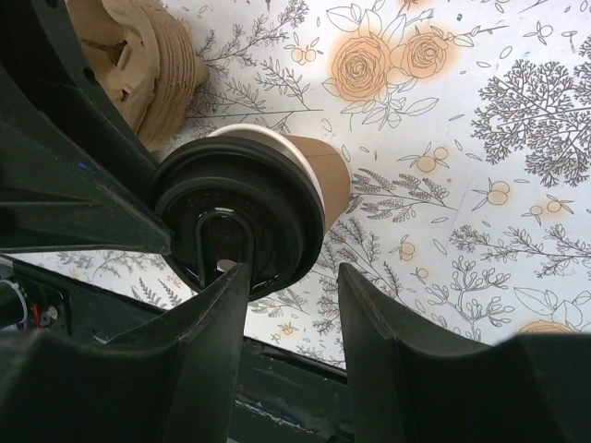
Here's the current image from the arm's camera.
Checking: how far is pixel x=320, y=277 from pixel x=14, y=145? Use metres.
Approximately 0.215 metres.
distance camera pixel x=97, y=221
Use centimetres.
Approximately 15.9 centimetres.
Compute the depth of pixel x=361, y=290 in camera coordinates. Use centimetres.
Approximately 11.1 centimetres.
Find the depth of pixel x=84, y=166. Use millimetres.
Approximately 145 millimetres.
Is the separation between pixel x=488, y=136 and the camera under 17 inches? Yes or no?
Yes.
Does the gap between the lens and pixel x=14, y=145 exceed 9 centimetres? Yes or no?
Yes.
